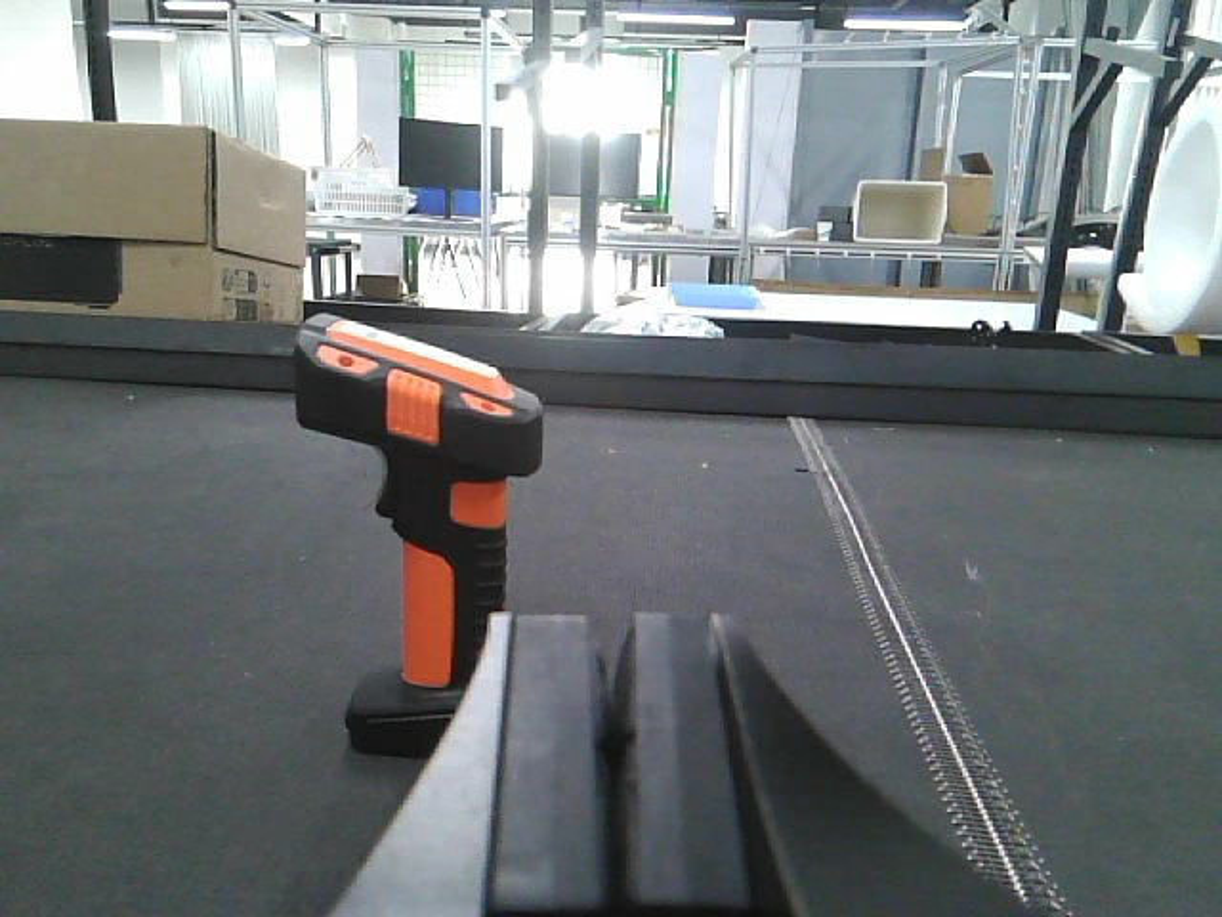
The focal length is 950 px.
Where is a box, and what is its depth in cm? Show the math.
Pixel: (100, 180)
Endpoints: (146, 241), (160, 125)
Span in the image = √((160 − 146)² + (241 − 125)²) = 117 px
Physical span ≈ 13.0 cm
Distance from the camera = focal length × physical span / span in the image = 950 × 13.0 / 117 = 105.6 cm
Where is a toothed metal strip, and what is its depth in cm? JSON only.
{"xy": [986, 822], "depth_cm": 38.6}
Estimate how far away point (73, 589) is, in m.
0.575
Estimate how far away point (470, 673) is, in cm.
41.5
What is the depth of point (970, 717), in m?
0.463
